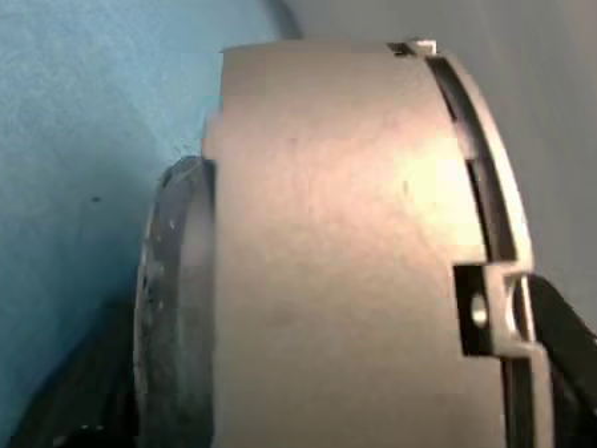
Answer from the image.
the puck at (346, 283) vs the spot at (25, 251) nearer camera:
the puck at (346, 283)
the spot at (184, 313) to the puck at (346, 283) dist:
2 cm
depth to the spot at (384, 92):
7 cm
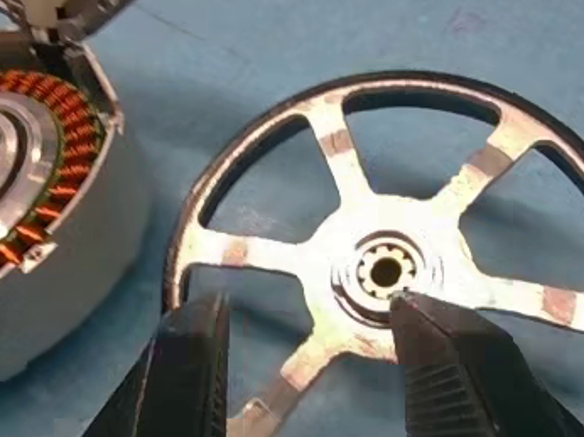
the spot at (561, 14) vs the spot at (368, 302) nearer camera:
the spot at (368, 302)
the spot at (22, 436) to the spoked rotor at (405, 223) dist:
10 cm
depth to the spoked rotor at (405, 223):
12 cm
